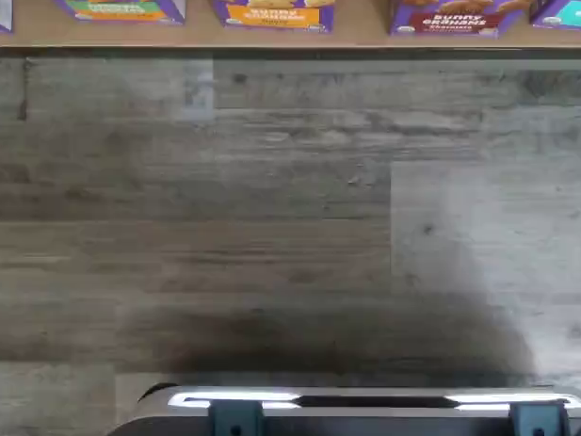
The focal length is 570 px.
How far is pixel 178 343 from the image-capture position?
0.798 m

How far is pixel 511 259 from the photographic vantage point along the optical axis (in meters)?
0.786

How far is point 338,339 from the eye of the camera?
31.15 inches

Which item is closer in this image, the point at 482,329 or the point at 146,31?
the point at 146,31

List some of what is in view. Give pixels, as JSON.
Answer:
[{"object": "dark mount", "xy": [236, 424]}]

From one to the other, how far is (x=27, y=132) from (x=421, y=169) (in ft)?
1.815

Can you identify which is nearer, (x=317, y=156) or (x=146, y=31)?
(x=146, y=31)

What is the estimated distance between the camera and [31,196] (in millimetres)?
807

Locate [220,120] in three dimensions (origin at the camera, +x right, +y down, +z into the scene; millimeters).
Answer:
(-98, -137, 801)

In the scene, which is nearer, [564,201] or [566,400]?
[566,400]

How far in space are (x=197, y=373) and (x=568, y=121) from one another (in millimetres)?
622

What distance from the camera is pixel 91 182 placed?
0.805 meters

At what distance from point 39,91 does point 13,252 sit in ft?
0.749

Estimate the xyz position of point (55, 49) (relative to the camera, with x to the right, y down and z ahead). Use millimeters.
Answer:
(-329, -235, 809)

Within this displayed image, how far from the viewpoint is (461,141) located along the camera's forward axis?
79.0 cm

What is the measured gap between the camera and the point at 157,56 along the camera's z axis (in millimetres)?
805

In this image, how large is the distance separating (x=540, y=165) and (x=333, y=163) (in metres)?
0.284

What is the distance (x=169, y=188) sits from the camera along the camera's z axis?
2.629 ft
